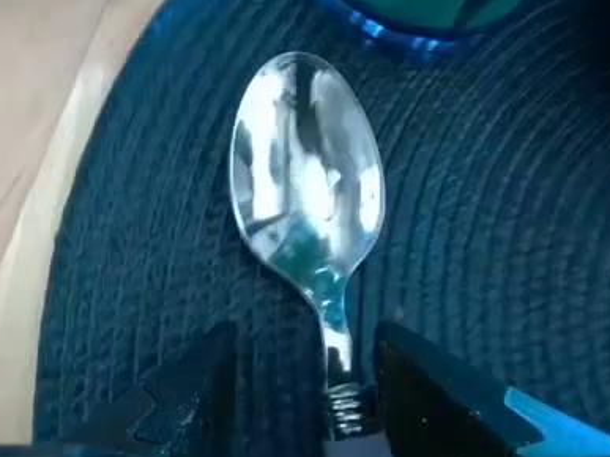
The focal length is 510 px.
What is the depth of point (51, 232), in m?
0.11
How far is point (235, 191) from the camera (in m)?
0.11
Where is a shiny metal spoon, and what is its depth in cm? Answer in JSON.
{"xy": [306, 161], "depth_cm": 11.4}
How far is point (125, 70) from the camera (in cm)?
12.4
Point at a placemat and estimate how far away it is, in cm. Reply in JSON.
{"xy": [561, 260], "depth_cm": 12.3}
